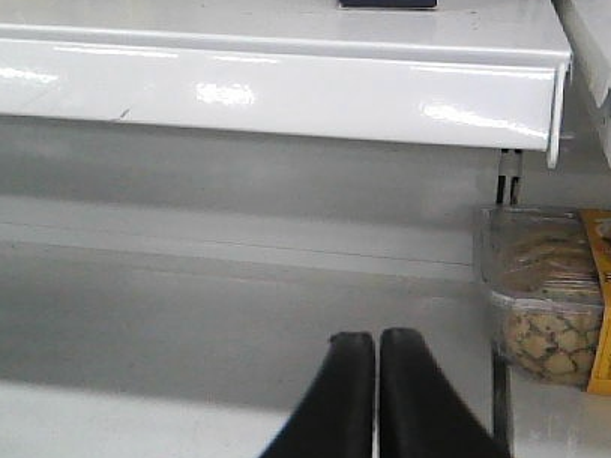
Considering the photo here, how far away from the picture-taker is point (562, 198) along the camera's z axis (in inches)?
24.77

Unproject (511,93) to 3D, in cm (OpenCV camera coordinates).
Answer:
(7.1, -4.7, 24.9)

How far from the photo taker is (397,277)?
700 mm

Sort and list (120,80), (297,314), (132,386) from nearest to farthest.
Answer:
(120,80)
(132,386)
(297,314)

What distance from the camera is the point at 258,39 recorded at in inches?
10.79

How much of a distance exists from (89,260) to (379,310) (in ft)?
0.97

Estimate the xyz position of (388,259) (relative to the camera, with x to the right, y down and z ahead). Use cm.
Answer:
(7.8, 2.8, 69.5)

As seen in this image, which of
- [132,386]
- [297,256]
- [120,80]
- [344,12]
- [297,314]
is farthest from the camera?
[297,256]

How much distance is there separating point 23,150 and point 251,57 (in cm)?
53.7

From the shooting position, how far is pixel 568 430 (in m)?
0.51

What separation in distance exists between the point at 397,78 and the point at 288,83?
3.9 centimetres

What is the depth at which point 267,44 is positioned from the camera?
27.2 centimetres

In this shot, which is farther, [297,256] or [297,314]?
[297,256]

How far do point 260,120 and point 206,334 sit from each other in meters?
0.39

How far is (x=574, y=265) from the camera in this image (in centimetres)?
53.1

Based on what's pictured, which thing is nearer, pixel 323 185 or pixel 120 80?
pixel 120 80

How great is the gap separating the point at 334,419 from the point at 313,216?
60.7 cm

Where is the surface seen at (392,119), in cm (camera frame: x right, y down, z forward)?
(3.1, -3.9, 26.1)

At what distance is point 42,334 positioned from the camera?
646 mm

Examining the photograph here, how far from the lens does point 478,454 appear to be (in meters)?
0.08

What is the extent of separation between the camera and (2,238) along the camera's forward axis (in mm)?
796

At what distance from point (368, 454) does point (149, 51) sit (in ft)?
0.72
